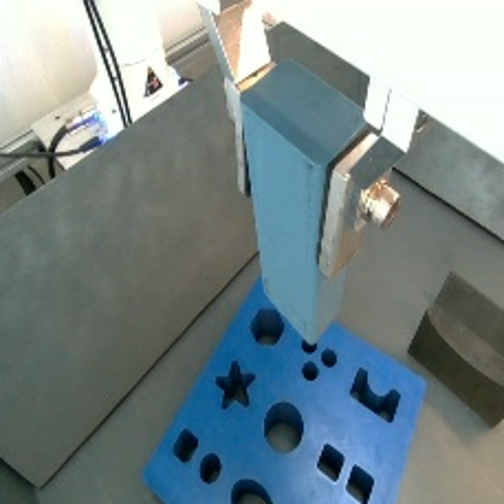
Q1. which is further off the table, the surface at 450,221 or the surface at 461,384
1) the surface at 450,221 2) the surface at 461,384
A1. 2

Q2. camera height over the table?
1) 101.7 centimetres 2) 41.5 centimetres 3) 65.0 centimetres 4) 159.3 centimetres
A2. 2

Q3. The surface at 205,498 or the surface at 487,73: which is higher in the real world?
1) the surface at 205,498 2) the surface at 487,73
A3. 2

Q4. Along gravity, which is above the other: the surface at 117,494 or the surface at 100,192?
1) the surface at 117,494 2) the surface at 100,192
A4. 2

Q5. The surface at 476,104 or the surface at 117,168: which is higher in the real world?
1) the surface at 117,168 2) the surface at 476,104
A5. 2

